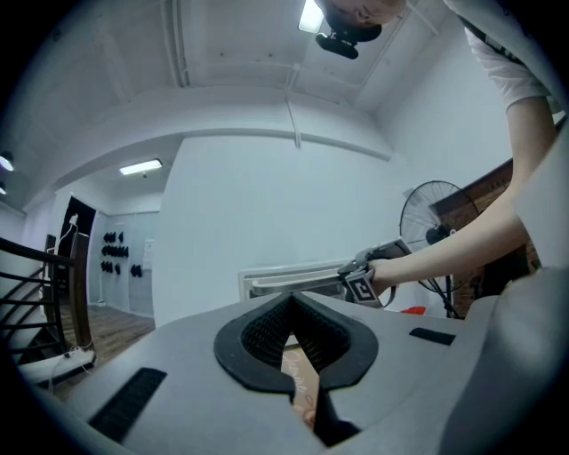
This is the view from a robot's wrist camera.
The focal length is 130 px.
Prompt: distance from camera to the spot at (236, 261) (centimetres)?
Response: Estimated at 72.1 cm.

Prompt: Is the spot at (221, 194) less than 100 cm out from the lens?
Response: yes

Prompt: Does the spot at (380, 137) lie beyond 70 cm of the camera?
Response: yes

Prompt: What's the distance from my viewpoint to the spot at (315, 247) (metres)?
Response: 0.848 m, roughly.

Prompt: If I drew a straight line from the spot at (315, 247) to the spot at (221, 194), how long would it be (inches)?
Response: About 27.7 in apart.

